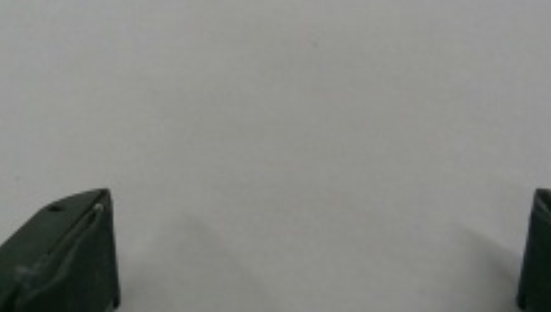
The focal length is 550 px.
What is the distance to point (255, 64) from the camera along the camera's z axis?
13.4 cm

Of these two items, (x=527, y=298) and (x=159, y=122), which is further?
(x=159, y=122)

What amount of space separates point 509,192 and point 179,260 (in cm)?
7.1

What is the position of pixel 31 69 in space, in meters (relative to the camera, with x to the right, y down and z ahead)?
(-0.059, -0.021, 0.133)

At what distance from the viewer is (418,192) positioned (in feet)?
0.381

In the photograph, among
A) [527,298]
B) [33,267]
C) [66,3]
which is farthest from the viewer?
[66,3]

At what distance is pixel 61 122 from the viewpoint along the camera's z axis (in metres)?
0.124

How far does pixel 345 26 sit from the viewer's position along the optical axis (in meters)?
0.141

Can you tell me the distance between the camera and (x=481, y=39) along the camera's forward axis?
140 millimetres

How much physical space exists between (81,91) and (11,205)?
3.1cm

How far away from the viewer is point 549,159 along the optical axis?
12.1 cm

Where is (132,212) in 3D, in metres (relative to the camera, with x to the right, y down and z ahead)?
(-0.030, 0.012, 0.113)

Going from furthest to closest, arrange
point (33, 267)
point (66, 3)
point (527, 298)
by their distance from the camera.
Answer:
point (66, 3)
point (527, 298)
point (33, 267)

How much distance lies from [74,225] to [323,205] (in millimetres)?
53

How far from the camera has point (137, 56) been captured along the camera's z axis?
0.443 feet

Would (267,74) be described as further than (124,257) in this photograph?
Yes

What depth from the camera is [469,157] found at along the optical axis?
0.397 feet

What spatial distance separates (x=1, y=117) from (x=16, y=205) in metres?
0.024

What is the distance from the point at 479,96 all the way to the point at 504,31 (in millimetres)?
23

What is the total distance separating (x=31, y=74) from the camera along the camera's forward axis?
0.433 ft

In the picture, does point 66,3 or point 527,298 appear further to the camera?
point 66,3

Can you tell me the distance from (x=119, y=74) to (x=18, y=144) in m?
0.028

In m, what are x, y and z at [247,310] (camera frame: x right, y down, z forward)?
(-0.005, 0.029, 0.102)
